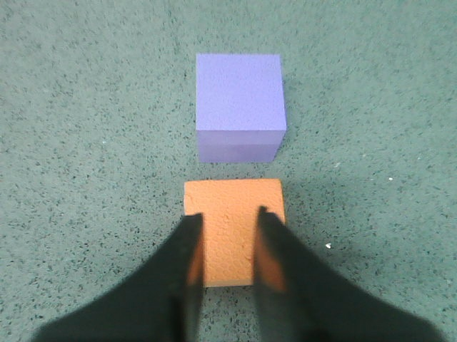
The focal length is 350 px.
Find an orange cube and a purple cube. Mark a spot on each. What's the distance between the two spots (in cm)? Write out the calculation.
Orange cube: pixel (229, 203), depth: about 21.6 cm
Purple cube: pixel (241, 125), depth: about 23.3 cm
Difference in the image plane: about 5.1 cm
Depth difference = 23.3 - 21.6 = 1.7 cm
Distance = sqrt(difference in the image plane^2 + depth difference^2) = sqrt(5.1^2 + 1.7^2) = 5.4 cm
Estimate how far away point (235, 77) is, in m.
0.247
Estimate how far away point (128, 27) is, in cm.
33.4
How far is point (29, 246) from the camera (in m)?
0.254
